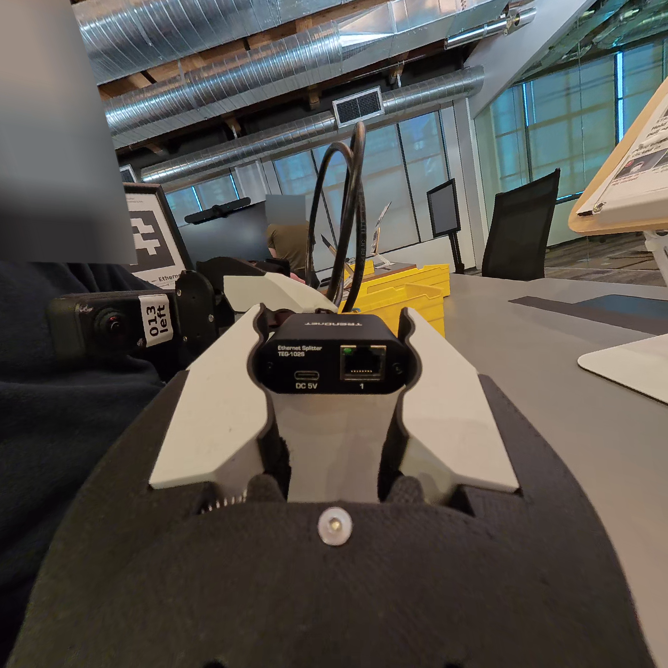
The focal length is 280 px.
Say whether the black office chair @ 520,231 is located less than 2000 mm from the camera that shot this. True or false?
true
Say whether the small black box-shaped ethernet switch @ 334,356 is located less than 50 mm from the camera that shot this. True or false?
false
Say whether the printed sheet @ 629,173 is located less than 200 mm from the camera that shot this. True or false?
false
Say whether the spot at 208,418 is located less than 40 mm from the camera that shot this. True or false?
false
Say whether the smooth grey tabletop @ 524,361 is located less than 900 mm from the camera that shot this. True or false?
true
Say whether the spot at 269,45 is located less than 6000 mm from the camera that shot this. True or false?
true
